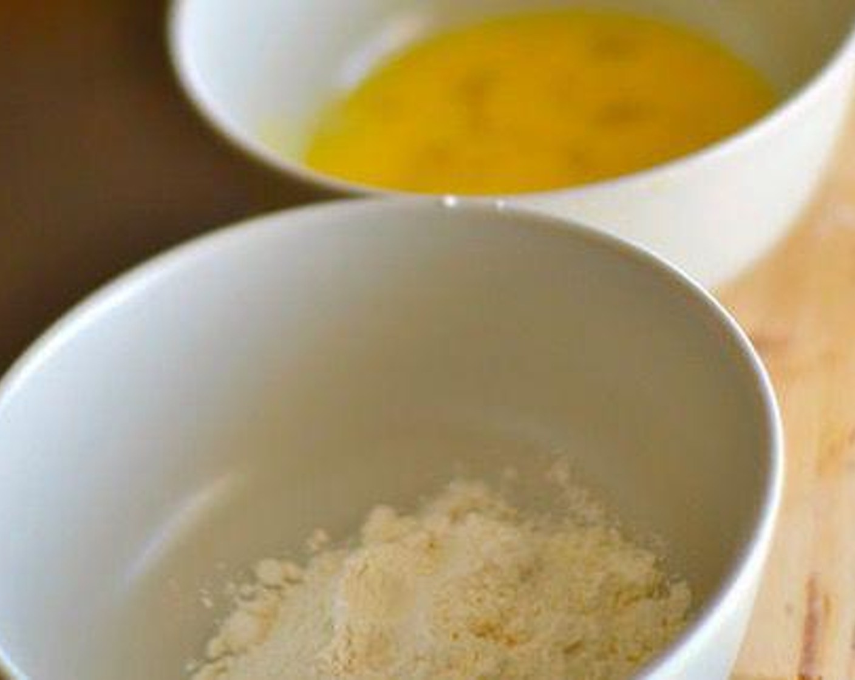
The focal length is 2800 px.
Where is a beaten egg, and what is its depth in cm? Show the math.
Position in the image: (536, 105)
Endpoints: (310, 133), (762, 78)
Apparent size = sqrt((762 - 310)^2 + (133 - 78)^2) = 455 px
Physical size: about 9.3 cm
Depth = focal length * physical size / apparent size = 2800 * 9.3 / 455 = 57.2 cm
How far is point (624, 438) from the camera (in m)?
0.484
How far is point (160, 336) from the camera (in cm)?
48.8
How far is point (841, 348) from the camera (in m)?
0.505
